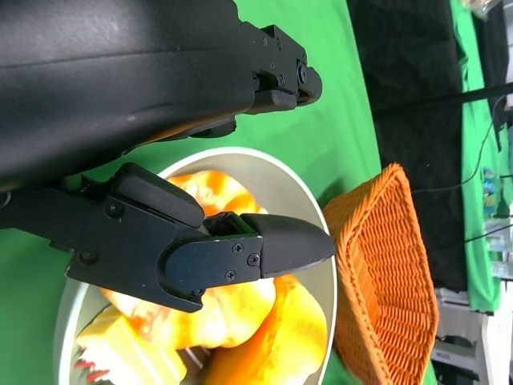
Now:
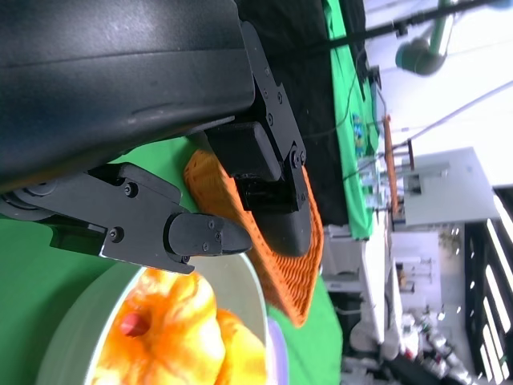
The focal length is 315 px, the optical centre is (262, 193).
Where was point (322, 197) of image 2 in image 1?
[437, 257]
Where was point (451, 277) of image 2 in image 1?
out of view
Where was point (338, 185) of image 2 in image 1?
[458, 246]
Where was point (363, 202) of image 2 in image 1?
[489, 270]
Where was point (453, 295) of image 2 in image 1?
out of view
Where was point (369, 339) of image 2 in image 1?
out of view
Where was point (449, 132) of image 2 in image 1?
out of view
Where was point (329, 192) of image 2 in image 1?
[445, 252]
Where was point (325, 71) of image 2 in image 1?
[454, 124]
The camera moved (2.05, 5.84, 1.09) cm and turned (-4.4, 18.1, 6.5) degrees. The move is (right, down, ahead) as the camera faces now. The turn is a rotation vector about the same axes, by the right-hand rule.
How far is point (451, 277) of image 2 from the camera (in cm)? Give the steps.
In image 1: out of view, so can't triangulate
Estimated depth ≈ 546.7 cm
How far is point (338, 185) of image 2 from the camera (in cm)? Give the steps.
In image 1: (458, 246)
Lens distortion: small
Without the rotation = (458, 246) rotated by (4.4, -18.1, -6.5) degrees = (341, 202)
Disparity in y = 202 − 185 = 17 px
Pixels from centre = 202 − 193 = 9 px
Depth = (focal length × move down − pixels from centre × move ahead) / disparity = (315 × 5.84 − 9 × 1.09) / 17 = (1839.6 − 9.81) / 17 = 1829.79 / 17 = 107.6 cm
